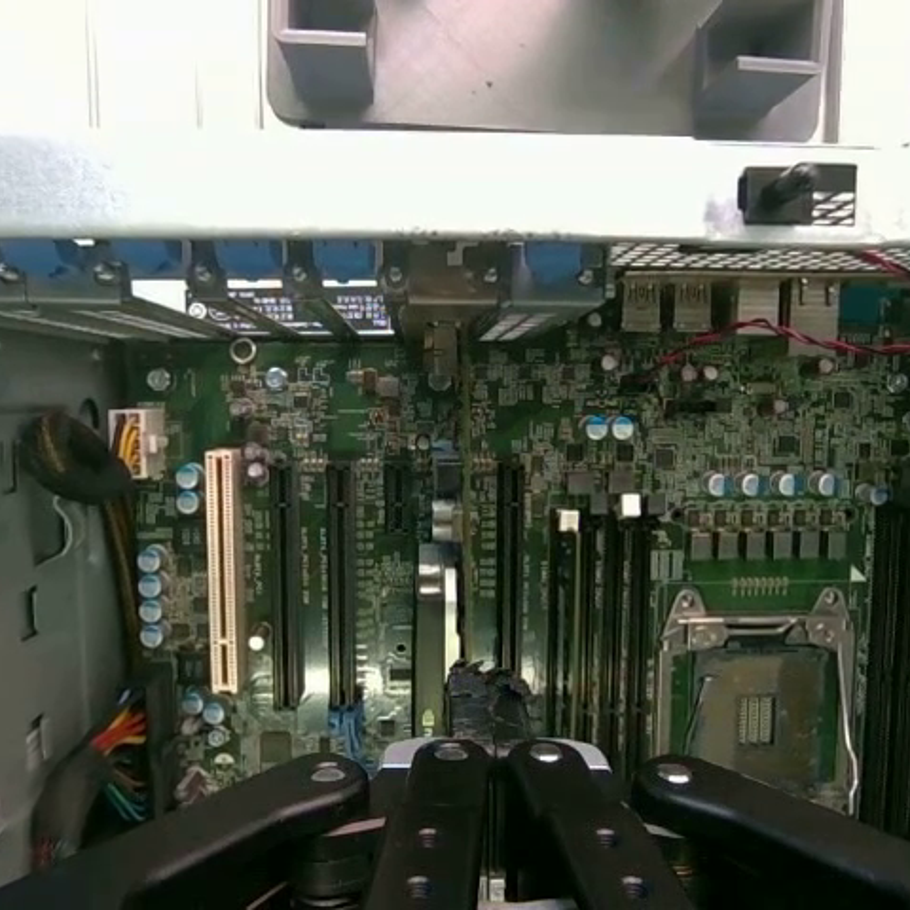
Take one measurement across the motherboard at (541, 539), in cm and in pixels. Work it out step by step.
True span ≈ 27.5 cm
Endpoints: (137, 534), (875, 544)
Apparent span = sqrt((875 - 137)^2 + (544 - 534)^2) = 738 px
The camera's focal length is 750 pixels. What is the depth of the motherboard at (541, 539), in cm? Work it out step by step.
Distance from the camera = focal length * true span / apparent span = 750 * 27.5 / 738 = 27.9 cm
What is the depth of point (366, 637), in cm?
27.7
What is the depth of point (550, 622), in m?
0.278
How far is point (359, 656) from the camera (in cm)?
27.7
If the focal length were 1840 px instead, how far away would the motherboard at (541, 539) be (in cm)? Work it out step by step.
Distance from the camera = focal length * true span / apparent span = 1840 * 27.5 / 738 = 68.6 cm
